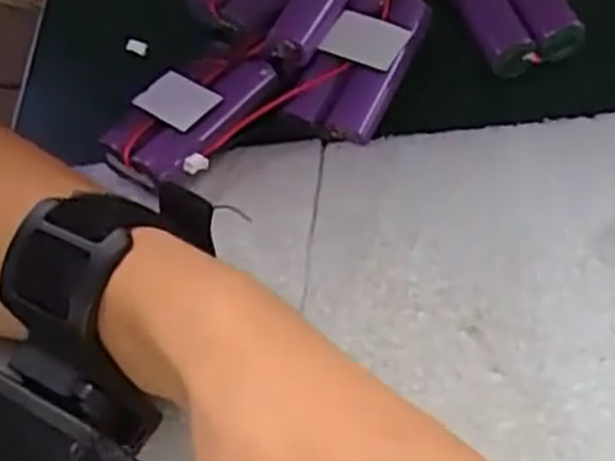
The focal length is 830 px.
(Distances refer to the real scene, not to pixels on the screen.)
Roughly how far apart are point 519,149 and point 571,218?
0.114 ft

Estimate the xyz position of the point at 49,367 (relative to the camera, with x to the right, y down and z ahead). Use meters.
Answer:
(-0.072, 0.039, 0.234)

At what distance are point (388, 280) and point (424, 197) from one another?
0.034 meters

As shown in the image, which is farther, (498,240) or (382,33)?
(382,33)

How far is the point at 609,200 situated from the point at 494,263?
0.043 meters

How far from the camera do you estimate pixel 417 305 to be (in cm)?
26.4

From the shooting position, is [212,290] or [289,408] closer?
[289,408]

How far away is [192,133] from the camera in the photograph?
304 mm

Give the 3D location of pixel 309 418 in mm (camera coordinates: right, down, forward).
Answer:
(1, 41, 180)

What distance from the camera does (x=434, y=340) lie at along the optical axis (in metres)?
0.258

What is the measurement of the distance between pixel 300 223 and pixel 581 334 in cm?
10.1

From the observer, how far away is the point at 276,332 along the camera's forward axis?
0.199 metres

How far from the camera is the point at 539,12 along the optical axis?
13.77 inches

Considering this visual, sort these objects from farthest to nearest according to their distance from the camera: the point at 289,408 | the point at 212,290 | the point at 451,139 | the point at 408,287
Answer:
the point at 451,139
the point at 408,287
the point at 212,290
the point at 289,408

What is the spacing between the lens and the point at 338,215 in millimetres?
290

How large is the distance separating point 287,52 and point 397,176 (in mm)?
68

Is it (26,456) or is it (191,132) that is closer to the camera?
(26,456)

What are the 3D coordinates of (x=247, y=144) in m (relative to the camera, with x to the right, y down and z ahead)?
(-0.023, -0.032, 0.313)

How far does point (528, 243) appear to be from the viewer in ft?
0.877

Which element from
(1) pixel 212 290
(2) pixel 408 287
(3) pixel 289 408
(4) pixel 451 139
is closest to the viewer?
(3) pixel 289 408

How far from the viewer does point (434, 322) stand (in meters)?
0.261

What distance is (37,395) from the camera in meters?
0.231

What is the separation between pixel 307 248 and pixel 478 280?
59 millimetres
